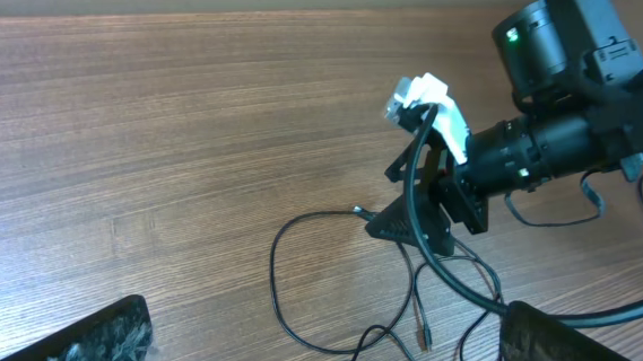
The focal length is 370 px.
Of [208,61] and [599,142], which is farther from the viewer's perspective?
[208,61]

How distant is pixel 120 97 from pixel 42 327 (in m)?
0.26

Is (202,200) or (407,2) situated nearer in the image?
(202,200)

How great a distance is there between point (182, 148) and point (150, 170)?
4.3cm

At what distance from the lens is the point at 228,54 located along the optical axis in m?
0.50

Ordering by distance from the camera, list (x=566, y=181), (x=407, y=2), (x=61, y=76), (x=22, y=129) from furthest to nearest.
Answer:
(x=407, y=2), (x=566, y=181), (x=61, y=76), (x=22, y=129)

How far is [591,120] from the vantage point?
0.758 ft

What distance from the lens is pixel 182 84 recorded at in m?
0.47

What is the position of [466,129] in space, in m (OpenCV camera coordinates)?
(0.127, -0.045, 0.319)

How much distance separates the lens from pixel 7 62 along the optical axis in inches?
16.68

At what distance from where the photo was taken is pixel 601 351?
64 mm

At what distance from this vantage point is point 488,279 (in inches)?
17.39

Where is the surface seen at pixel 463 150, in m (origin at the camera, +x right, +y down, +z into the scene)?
(0.118, -0.025, 0.301)

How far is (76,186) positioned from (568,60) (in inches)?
17.77

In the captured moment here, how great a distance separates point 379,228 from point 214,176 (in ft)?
0.66

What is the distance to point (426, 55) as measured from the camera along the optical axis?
0.59 meters

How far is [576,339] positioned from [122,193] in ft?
1.35

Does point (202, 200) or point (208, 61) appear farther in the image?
point (208, 61)

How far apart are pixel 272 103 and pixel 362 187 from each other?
161 millimetres

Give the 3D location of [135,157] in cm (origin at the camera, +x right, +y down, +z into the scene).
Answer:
(-20.6, -2.5, 40.8)

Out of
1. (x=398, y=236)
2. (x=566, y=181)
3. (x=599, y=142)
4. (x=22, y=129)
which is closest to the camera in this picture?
(x=599, y=142)

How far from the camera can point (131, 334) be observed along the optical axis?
0.285 ft

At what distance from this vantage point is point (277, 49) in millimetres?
527
